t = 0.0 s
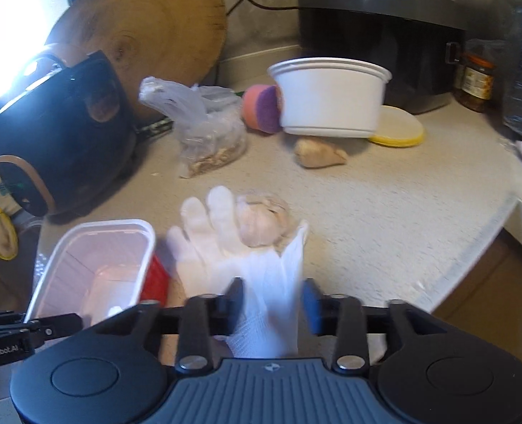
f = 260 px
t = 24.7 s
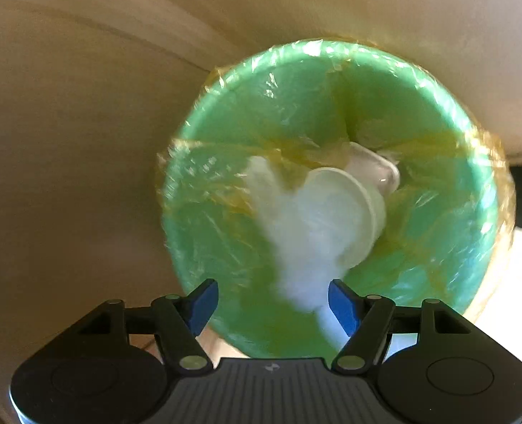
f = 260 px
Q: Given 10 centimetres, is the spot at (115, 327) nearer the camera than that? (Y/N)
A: Y
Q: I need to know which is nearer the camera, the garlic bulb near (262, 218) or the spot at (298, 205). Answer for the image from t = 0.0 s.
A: the garlic bulb near (262, 218)
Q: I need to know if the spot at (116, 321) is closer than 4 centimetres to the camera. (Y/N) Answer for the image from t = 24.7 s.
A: N
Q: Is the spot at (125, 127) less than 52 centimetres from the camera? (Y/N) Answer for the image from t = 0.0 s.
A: Y
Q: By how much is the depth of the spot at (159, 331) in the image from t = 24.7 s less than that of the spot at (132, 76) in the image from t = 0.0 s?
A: 30.8 centimetres
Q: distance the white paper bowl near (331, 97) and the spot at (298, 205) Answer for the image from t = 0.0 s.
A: 11.4 centimetres
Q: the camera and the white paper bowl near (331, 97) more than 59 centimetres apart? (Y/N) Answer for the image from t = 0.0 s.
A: N
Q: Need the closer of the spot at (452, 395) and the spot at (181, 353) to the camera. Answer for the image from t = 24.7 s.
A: the spot at (452, 395)
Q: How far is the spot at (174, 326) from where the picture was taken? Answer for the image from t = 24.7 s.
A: 7.6 centimetres
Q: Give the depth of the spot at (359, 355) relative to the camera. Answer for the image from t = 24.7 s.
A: 5.8 centimetres
